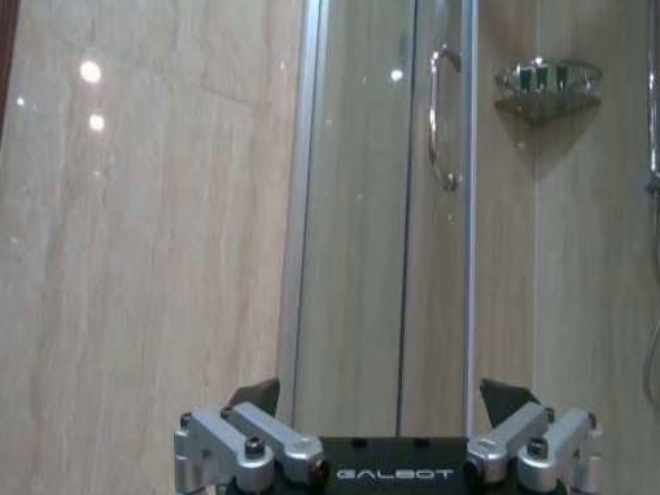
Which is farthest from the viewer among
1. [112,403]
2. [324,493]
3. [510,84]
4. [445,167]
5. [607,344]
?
[510,84]

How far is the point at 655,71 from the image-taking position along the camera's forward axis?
1.051 meters

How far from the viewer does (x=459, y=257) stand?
550mm

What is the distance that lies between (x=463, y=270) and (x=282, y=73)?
597 mm

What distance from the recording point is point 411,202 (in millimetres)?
606

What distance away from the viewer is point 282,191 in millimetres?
945

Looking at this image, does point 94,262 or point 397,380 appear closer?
point 397,380

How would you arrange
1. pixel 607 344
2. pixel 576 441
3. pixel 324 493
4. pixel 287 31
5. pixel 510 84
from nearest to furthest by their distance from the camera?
pixel 324 493 < pixel 576 441 < pixel 287 31 < pixel 607 344 < pixel 510 84

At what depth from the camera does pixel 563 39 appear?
1.332 meters

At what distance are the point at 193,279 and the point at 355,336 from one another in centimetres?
34.7

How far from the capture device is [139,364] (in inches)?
31.33

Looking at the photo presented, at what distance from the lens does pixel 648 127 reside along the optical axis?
1.061 metres

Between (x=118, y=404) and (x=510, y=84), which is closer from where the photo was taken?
(x=118, y=404)

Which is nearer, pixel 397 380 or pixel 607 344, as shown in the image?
pixel 397 380

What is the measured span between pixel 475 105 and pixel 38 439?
79.6 centimetres

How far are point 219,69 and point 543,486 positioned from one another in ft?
2.932

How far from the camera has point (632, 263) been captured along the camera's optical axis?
3.506 ft

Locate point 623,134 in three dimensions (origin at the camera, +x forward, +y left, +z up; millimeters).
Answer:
(1128, -829, 241)

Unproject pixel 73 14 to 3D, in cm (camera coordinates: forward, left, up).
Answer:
(78.6, 45.8, 31.3)

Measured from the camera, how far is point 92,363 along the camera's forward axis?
764 mm

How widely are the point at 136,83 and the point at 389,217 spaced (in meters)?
0.528

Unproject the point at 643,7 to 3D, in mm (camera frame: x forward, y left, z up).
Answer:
(1105, -872, 501)

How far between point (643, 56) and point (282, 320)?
1.106 m
